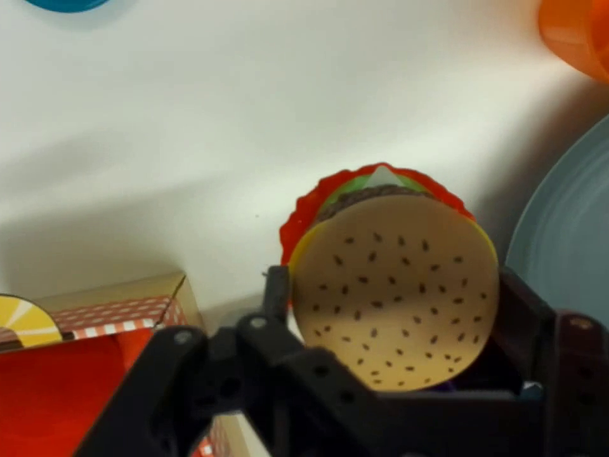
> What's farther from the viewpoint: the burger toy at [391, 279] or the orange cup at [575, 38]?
The orange cup.
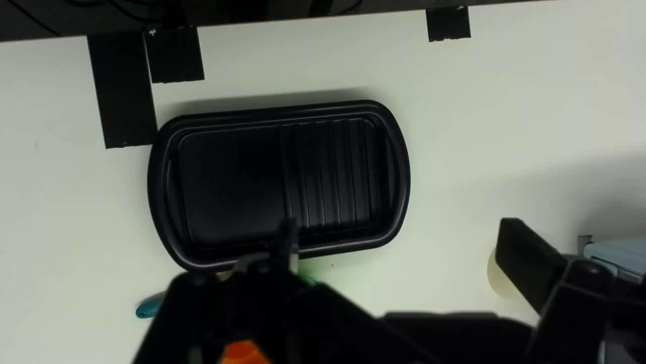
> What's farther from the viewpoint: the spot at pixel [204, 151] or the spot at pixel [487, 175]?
The spot at pixel [487, 175].
